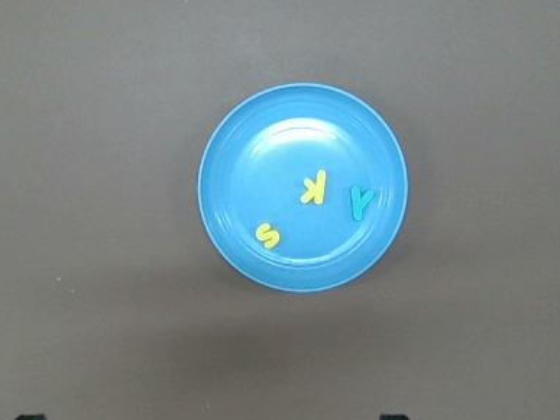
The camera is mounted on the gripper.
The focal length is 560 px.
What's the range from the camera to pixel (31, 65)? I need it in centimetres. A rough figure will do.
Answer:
The depth is 53 cm.
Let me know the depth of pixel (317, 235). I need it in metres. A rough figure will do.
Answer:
Around 0.55 m.
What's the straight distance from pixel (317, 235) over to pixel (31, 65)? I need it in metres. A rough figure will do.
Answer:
Just about 0.33 m.
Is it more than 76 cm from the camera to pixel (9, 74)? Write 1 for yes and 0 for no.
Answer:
0
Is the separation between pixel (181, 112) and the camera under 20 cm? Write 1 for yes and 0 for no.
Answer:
0
